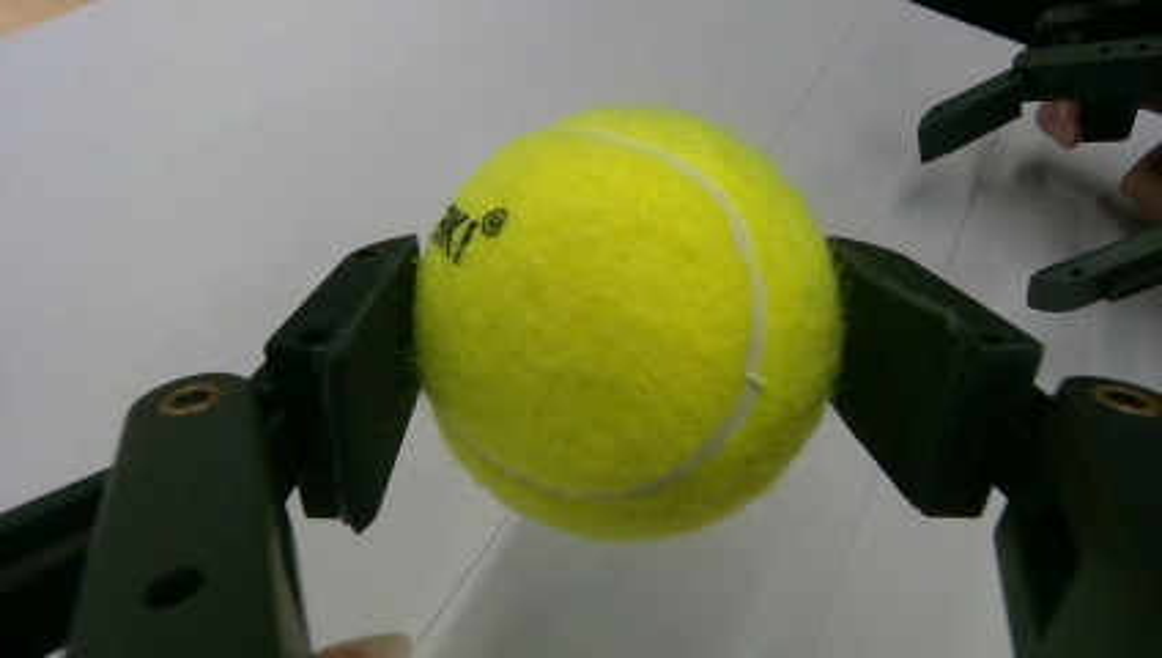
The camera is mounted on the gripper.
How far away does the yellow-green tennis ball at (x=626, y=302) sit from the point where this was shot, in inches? 2.4
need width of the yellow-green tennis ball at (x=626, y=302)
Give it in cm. 5.4
